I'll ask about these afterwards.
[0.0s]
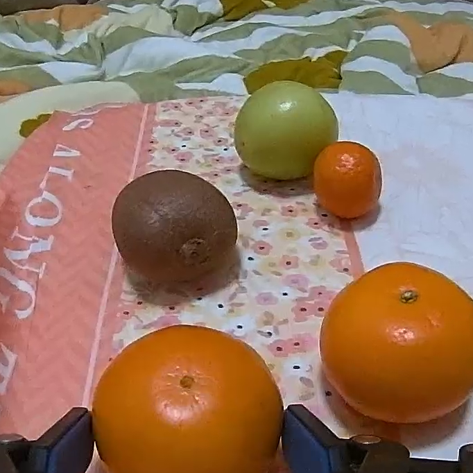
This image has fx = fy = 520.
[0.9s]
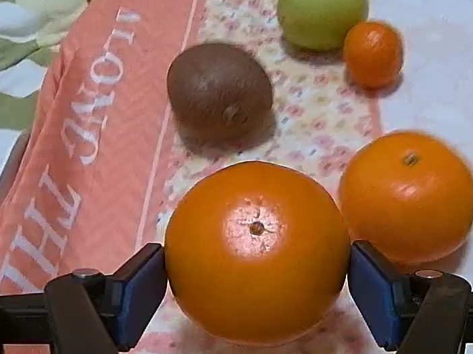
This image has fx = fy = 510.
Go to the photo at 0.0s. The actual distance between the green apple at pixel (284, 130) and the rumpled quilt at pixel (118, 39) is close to 73.0 centimetres.
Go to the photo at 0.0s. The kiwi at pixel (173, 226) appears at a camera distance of 20.3 centimetres.
